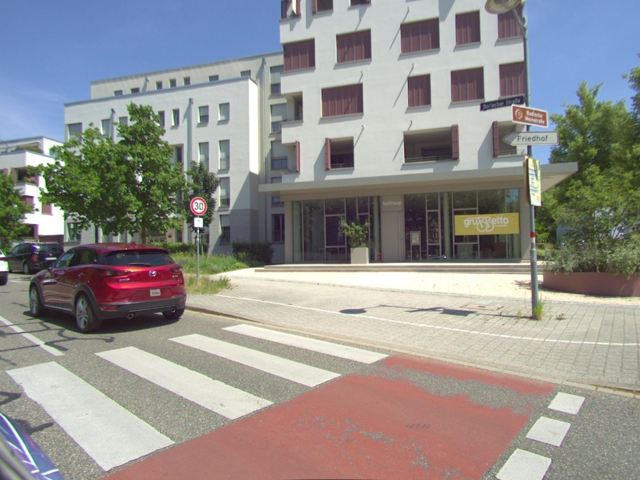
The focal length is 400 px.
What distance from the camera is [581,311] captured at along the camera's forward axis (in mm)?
7685

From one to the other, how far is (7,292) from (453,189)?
18.6m

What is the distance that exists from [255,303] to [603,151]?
32.4 m

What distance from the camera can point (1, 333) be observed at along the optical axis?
275 inches

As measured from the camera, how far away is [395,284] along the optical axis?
13620 millimetres

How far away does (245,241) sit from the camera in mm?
30501

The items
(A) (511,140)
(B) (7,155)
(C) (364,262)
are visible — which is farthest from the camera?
(B) (7,155)

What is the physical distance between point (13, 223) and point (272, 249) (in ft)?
54.8

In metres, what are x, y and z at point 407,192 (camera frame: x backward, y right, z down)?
(-20.54, 4.53, -2.41)

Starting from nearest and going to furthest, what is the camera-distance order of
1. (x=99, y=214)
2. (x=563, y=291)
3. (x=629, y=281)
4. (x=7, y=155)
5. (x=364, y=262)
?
(x=629, y=281), (x=563, y=291), (x=99, y=214), (x=364, y=262), (x=7, y=155)

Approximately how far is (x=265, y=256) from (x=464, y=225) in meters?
12.5

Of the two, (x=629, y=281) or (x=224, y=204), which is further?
(x=224, y=204)

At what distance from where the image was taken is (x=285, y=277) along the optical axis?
17239 mm

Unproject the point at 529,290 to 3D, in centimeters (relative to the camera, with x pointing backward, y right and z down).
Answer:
(-1138, 607, 142)

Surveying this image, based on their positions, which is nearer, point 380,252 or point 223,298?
point 223,298

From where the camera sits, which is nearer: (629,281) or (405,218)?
(629,281)

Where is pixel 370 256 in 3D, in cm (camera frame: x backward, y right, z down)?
(-2121, 270, 84)

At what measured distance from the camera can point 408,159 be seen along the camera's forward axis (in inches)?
926

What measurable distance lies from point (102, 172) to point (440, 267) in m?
14.3

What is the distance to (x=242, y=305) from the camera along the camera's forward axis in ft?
31.2

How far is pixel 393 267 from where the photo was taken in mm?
17628

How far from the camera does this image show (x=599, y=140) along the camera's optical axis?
29.7 m

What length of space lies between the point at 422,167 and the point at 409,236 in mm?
3501
